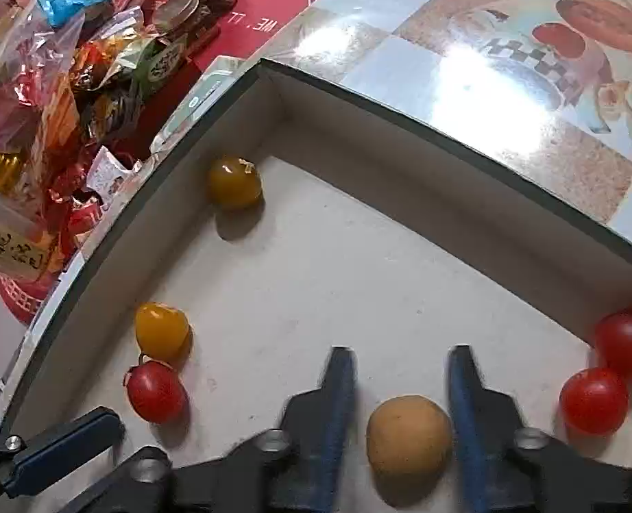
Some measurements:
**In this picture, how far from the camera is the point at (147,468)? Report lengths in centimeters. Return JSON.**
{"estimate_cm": 7.2}

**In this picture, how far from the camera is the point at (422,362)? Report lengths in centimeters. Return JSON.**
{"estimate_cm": 12.8}

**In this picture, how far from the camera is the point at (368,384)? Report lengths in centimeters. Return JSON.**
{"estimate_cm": 13.2}

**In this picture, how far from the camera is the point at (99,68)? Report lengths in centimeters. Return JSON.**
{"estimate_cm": 48.2}

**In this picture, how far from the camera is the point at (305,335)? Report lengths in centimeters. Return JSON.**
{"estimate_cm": 14.5}

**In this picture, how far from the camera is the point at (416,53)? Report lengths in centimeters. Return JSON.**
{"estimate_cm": 17.7}

